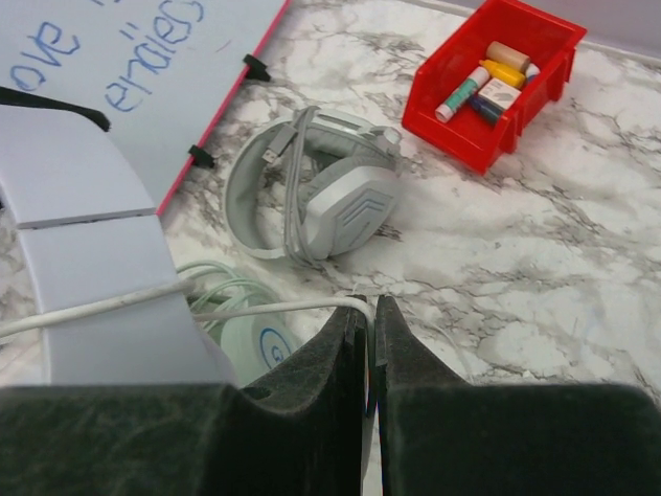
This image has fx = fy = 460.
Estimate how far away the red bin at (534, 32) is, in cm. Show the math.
True size ≈ 13.1 cm
Edges: (441, 45), (542, 107)
Size in pixels = √((542 − 441)² + (107 − 45)²) = 119 px
Depth = focal length × true size ÷ size in pixels = 460 × 13.1 ÷ 119 = 50.6 cm
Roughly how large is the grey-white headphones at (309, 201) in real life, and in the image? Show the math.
True size ≈ 16.3 cm
Edges: (301, 263), (323, 111)
Size in pixels = √((323 − 301)² + (263 − 111)²) = 154 px
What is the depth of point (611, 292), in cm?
43.9
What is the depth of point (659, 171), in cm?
47.7
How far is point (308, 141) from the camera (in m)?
0.475
